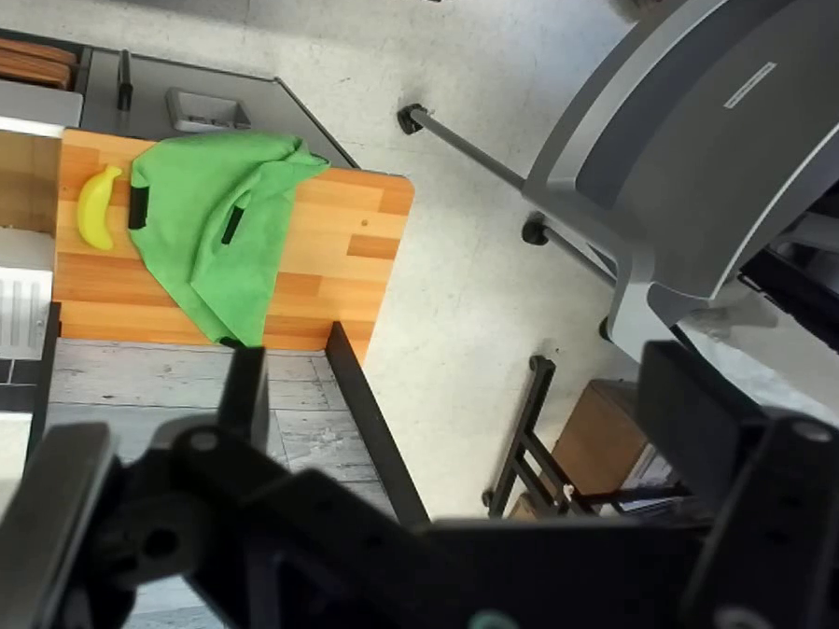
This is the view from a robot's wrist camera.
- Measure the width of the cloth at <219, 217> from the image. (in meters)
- Around 0.169 m, I'd say.
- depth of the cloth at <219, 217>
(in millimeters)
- The cloth at <219, 217> sits about 705 mm away.
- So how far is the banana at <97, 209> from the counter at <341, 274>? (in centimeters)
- My estimate is 27.5 cm.
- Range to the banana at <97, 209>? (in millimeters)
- Roughly 706 mm.
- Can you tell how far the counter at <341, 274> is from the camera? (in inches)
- It's about 31.5 in away.
